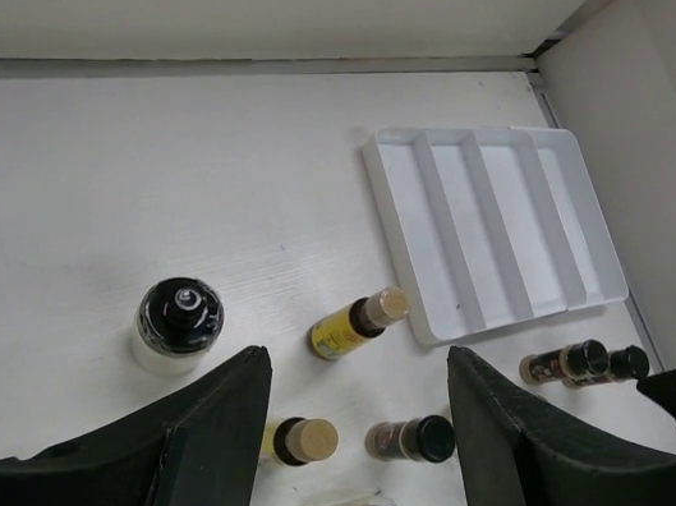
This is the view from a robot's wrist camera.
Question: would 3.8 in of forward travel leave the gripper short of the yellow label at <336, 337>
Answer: Yes

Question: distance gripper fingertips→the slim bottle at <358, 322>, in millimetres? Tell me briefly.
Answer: The slim bottle at <358, 322> is located 271 mm from the end effector's fingertips.

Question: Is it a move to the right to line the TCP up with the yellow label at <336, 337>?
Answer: No

